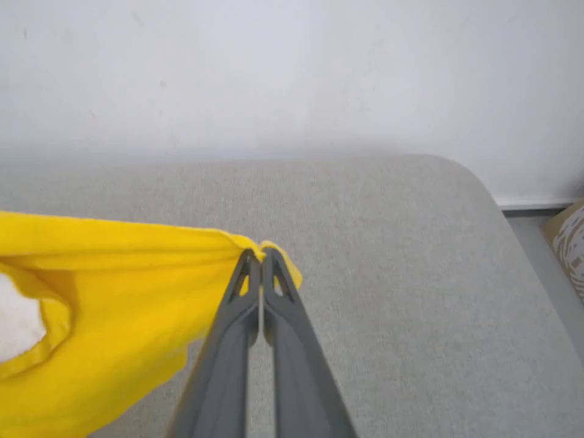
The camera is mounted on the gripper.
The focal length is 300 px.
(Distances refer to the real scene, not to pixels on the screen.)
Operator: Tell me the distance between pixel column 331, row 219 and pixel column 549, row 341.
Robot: The distance is about 0.244 m.
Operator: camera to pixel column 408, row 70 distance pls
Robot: Somewhere near 0.458 m.
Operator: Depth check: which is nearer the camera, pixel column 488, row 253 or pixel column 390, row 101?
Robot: Pixel column 488, row 253 is in front.
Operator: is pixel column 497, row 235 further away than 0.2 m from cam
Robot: yes
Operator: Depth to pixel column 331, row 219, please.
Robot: Close to 0.360 m.
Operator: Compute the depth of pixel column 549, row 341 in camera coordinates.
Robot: I'd say 0.309 m.
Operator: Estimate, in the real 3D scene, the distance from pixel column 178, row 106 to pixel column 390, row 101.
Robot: I'd say 0.341 m.
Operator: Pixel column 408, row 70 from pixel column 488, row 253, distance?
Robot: The distance is about 0.283 m.
